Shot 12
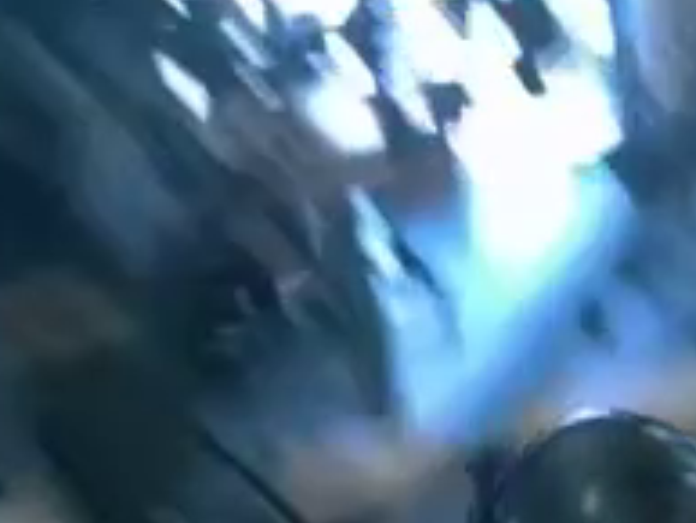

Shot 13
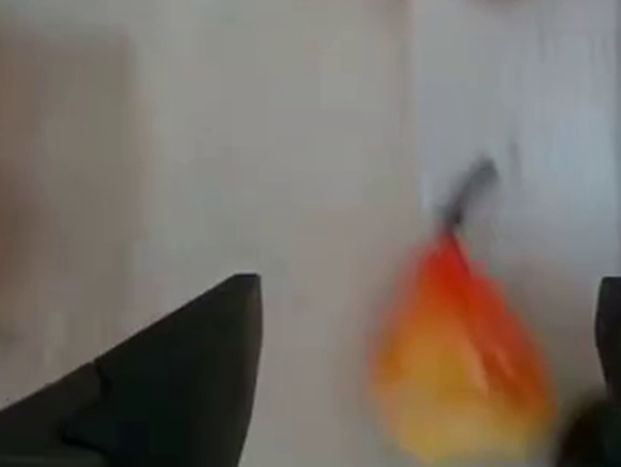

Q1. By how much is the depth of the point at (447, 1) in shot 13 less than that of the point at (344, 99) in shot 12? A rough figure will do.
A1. 199 centimeters

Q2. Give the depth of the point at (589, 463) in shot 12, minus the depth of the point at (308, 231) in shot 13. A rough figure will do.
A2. -4 centimeters

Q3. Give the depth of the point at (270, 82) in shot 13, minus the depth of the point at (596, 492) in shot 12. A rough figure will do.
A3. 4 centimeters

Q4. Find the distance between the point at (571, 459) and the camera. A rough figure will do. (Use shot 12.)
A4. 10 centimeters

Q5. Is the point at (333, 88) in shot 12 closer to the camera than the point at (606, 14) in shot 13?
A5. No

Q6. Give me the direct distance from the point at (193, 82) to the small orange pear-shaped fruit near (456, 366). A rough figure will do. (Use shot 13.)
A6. 7 centimeters

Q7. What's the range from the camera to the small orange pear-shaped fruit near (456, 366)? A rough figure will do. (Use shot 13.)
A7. 11 centimeters

